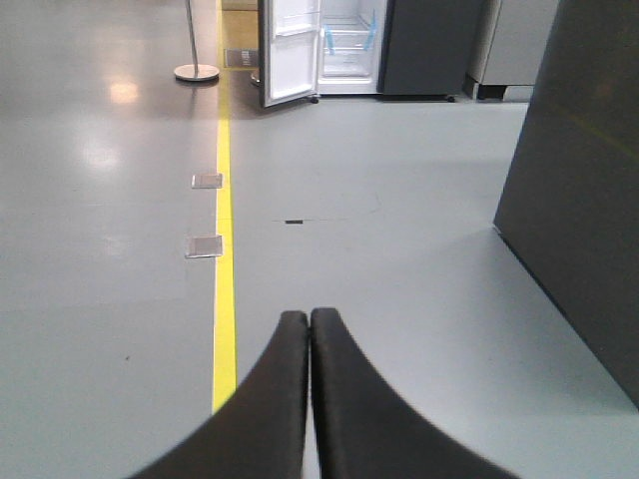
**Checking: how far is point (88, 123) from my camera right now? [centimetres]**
240.3 cm

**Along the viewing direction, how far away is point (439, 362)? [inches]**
49.0 in

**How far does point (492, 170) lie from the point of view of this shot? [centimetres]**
215.0 cm

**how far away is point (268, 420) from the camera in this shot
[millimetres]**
74 mm

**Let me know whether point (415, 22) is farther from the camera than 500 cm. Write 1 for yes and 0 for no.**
0

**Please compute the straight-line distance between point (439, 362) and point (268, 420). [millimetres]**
1264 mm

